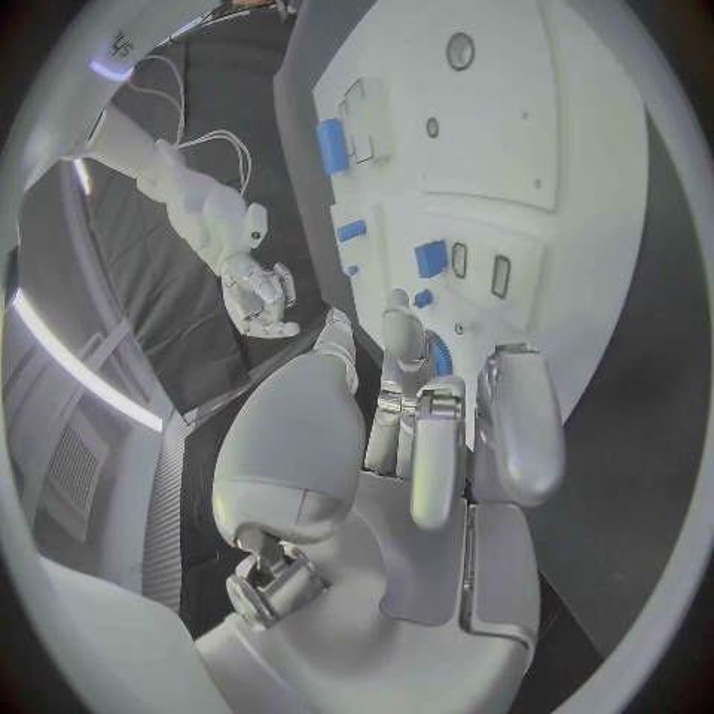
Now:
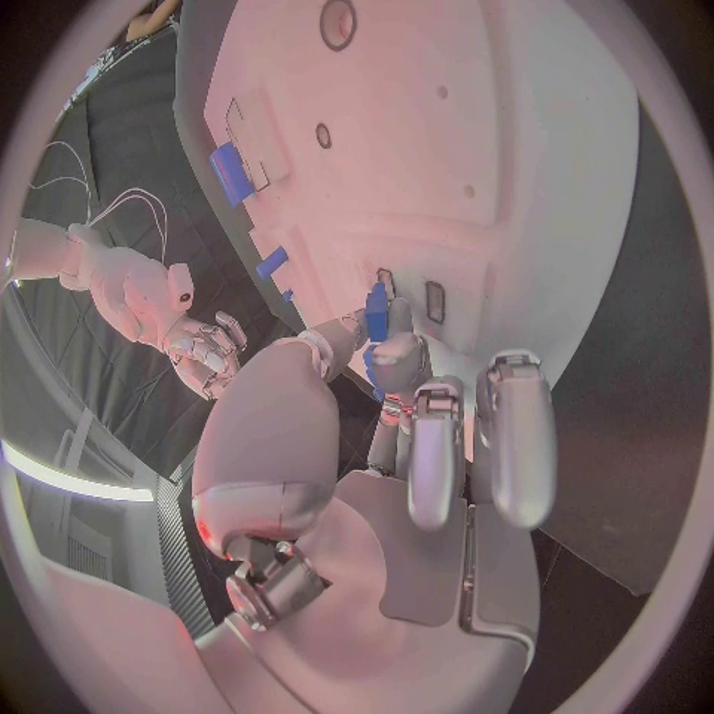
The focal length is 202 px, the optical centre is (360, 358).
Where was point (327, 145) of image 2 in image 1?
[434, 135]
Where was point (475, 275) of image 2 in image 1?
[536, 252]
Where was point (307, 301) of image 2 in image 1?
[370, 278]
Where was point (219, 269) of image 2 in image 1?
[280, 245]
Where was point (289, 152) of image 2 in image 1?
[394, 136]
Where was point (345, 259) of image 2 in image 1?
[425, 236]
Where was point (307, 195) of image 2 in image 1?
[402, 175]
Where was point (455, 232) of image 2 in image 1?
[524, 217]
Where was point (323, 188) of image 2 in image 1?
[420, 169]
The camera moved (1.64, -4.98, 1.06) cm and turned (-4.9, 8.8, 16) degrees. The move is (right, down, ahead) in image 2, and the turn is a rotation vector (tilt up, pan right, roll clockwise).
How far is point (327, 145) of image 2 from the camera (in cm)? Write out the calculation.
Same point in image 1: (434, 135)
Lens distortion: too large to triangulate
Depth by eye ≈ 8.8 cm
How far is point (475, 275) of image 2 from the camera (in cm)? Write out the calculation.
Same point in image 1: (536, 252)
Lens distortion: too large to triangulate
Depth by eye ≈ 8.2 cm
